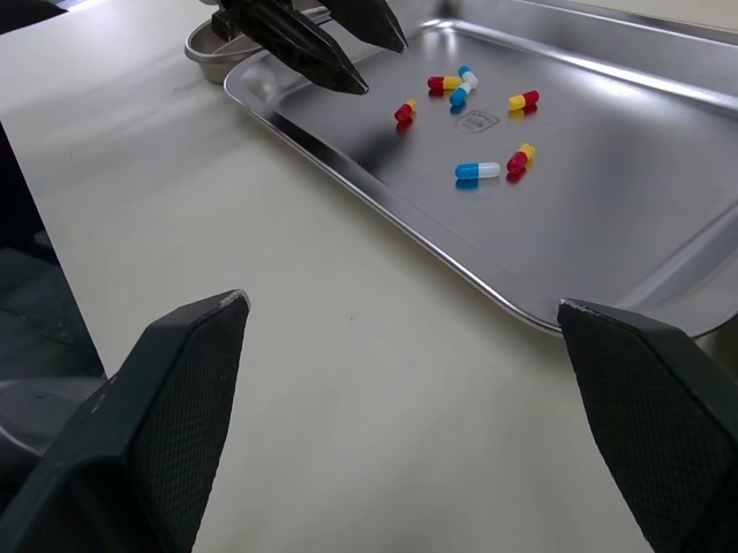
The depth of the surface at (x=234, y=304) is 9.4 centimeters.
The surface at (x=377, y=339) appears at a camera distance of 17.4 centimeters.
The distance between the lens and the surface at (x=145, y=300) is 20.9 centimeters.
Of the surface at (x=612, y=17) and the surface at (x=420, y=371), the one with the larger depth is the surface at (x=612, y=17).
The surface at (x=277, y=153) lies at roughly 27.6 centimeters from the camera.
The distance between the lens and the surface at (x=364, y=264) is 20.2 centimeters.
